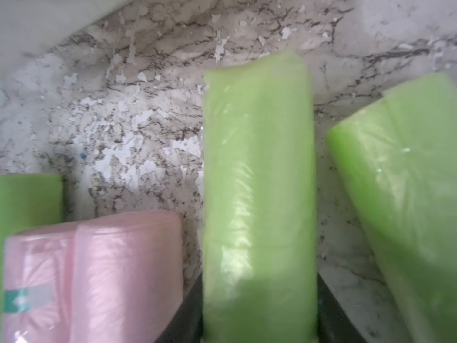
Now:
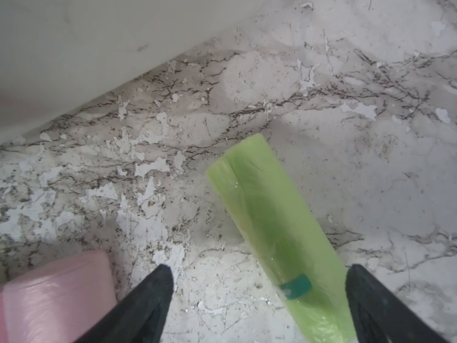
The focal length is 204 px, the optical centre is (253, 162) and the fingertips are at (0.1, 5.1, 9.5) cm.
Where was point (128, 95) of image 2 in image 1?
[228, 30]
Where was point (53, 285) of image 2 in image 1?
[118, 241]
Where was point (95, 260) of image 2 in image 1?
[166, 223]
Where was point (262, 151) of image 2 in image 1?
[450, 102]
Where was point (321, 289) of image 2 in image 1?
out of view
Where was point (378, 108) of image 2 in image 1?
out of view
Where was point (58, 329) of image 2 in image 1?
[116, 297]
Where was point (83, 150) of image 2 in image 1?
[174, 94]
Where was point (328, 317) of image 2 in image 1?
out of view
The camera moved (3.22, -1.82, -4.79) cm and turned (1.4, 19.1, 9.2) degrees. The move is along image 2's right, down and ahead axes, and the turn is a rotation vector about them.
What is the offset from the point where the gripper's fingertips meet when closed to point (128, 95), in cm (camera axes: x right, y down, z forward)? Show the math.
Same point in image 1: (228, 30)
Lens distortion: small
With the camera's turn undone = (228, 30) rotated by (-1.4, -19.1, -9.2) degrees = (130, 33)
Parallax in y = 33 - 95 = -62 px
Pixels from centre = 33 - 162 = -129 px
Depth = (focal length * move down - pixels from centre * move ahead) / parallax = (204 * (-1.82) - (-129) * (-4.79)) / (-62) = (-371.28 - 617.91) / (-62) = -989.19 / (-62) = 16.0 cm
Right of the camera: about -9.8 cm
Down from the camera: about -4.9 cm
From the fingertips = (right, down, depth) - fingertips = (-9.8, -4.9, 16.0) - (0.1, 5.1, 9.5) = (-9.9, -10.0, 6.5) cm
Between the fingers? no
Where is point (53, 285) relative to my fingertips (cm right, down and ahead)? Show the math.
Same point in image 1: (118, 241)
Lens distortion: small
With the camera's turn undone = (118, 241) rotated by (-1.4, -19.1, -9.2) degrees = (7, 311)
Parallax in x = 7 - 53 = -46 px
Pixels from centre = 7 - 253 = -246 px
Depth = (focal length * move right - pixels from centre * move ahead) / parallax = (204 * 3.22 - (-246) * (-4.79)) / (-46) = (656.88 - 1178.34) / (-46) = -521.46 / (-46) = 11.3 cm
Right of the camera: about -11.1 cm
Down from the camera: about 6.3 cm
From the fingertips = (right, down, depth) - fingertips = (-11.1, 6.3, 11.3) - (0.1, 5.1, 9.5) = (-11.2, 1.2, 1.8) cm
Between the fingers? no
